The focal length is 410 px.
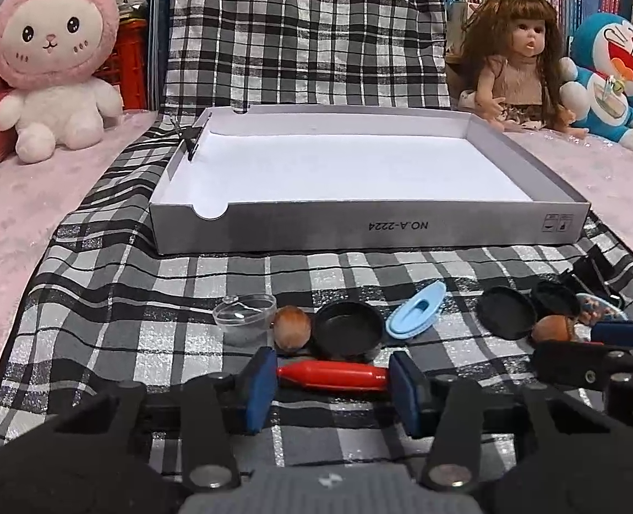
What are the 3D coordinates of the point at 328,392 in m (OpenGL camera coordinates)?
(0.005, -0.056, -0.165)

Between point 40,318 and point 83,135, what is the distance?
325mm

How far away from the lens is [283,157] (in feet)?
1.215

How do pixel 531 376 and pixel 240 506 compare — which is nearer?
pixel 240 506

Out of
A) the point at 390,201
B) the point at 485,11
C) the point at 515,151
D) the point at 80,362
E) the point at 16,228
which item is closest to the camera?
the point at 80,362

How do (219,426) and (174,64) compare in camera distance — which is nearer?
(219,426)

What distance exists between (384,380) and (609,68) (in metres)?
0.665

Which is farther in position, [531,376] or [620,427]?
[531,376]

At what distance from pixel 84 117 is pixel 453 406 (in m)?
0.496

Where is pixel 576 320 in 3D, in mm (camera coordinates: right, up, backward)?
(150, -37, -202)

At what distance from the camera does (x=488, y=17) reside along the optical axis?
18.64 inches

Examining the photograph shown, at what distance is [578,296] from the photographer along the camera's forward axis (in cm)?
20.4

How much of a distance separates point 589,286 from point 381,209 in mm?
135

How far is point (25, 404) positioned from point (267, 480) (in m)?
0.153

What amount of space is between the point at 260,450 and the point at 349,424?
0.119ft

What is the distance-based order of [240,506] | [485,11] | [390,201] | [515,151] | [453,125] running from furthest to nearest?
[485,11]
[453,125]
[515,151]
[390,201]
[240,506]

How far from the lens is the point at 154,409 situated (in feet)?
0.286

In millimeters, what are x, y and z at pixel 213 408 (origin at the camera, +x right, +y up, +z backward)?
(-23, -33, -83)

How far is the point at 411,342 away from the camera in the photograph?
18.8 centimetres

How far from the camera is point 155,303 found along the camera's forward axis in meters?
0.200

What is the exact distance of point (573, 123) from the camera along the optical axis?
53.6 centimetres

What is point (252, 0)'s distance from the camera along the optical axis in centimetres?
45.3

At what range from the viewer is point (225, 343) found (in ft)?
0.604
